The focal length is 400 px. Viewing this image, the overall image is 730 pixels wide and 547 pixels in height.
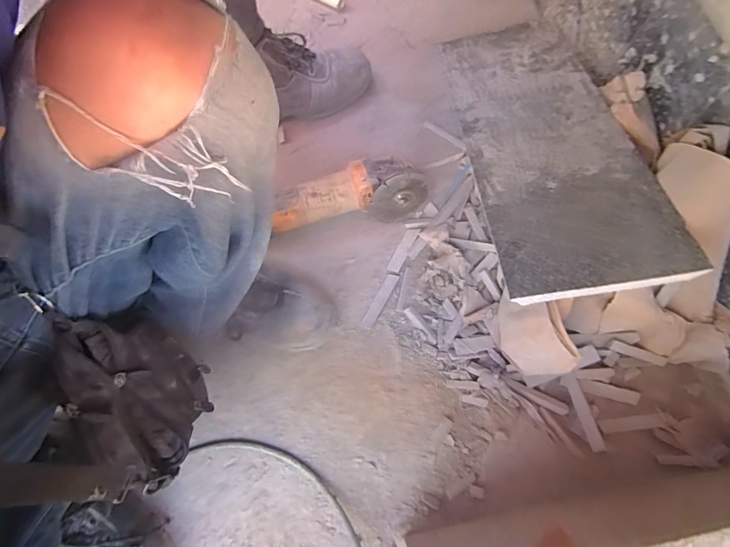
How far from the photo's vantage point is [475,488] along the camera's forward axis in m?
0.540

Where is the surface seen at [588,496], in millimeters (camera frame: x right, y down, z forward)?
(297, 296, 529)

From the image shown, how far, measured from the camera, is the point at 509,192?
1.811 ft

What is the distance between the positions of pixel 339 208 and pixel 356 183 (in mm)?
48

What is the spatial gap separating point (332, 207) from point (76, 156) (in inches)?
17.02

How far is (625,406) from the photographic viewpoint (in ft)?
1.880

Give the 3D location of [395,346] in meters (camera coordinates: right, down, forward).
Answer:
(0.047, 0.111, 0.611)

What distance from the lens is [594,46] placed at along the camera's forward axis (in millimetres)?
679

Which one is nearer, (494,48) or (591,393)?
(591,393)

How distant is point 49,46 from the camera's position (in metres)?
0.186

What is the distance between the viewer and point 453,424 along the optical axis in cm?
57.6

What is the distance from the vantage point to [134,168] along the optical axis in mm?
208

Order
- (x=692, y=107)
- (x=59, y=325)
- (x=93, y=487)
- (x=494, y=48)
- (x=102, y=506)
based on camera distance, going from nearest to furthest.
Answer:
(x=93, y=487), (x=59, y=325), (x=102, y=506), (x=692, y=107), (x=494, y=48)

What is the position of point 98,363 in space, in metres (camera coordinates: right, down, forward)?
(-0.243, 0.082, 0.362)

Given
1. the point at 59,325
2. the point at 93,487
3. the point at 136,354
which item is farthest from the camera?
the point at 136,354

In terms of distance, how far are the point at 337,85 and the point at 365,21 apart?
0.219 metres

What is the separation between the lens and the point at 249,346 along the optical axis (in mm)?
609

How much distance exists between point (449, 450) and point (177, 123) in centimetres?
53.4

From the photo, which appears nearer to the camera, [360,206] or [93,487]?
[93,487]

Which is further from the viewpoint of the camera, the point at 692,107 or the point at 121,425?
the point at 692,107

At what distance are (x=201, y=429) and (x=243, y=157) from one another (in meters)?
0.474

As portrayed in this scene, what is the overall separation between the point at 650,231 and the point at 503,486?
1.241 feet

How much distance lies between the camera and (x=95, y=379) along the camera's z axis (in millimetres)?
359
